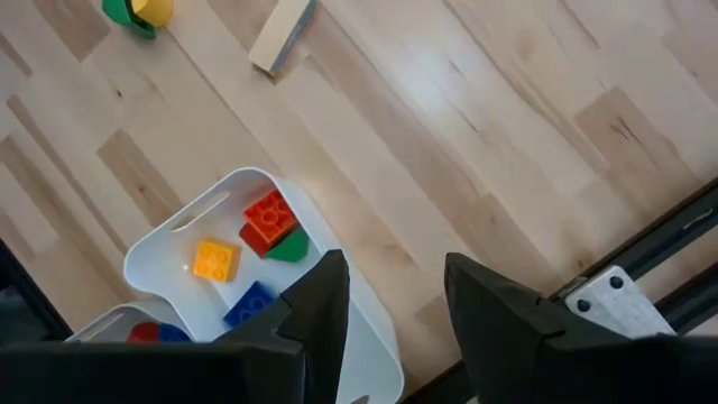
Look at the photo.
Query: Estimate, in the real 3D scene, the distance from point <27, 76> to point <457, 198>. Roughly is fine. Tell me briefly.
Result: approx 43 centimetres
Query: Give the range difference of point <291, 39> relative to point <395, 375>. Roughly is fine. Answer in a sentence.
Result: It's 5 centimetres farther away.
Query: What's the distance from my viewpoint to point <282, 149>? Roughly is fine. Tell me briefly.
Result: Maybe 33 centimetres.
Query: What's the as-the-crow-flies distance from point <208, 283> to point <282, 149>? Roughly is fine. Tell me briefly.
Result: About 14 centimetres, straight-line.
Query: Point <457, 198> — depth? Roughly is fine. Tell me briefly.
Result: Looks like 32 centimetres.
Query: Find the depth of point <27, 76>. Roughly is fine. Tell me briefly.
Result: Somewhere near 36 centimetres.
